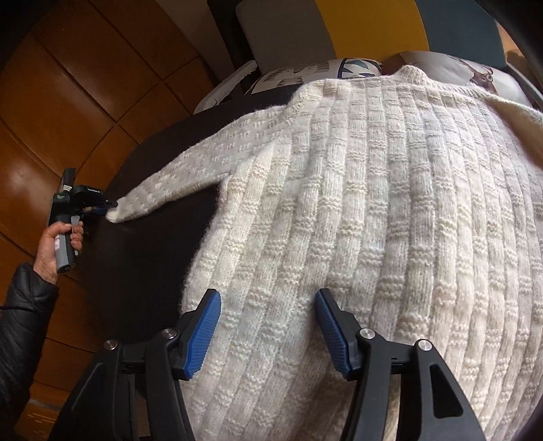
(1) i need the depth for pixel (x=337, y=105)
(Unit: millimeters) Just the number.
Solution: 197
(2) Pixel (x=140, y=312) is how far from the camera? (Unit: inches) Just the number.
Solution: 7.9
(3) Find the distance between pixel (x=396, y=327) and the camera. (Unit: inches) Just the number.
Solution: 3.5
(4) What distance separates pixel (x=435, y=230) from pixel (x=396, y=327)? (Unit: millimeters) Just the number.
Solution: 61
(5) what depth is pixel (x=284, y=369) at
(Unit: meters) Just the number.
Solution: 0.108
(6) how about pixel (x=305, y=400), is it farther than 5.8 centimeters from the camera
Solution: Yep
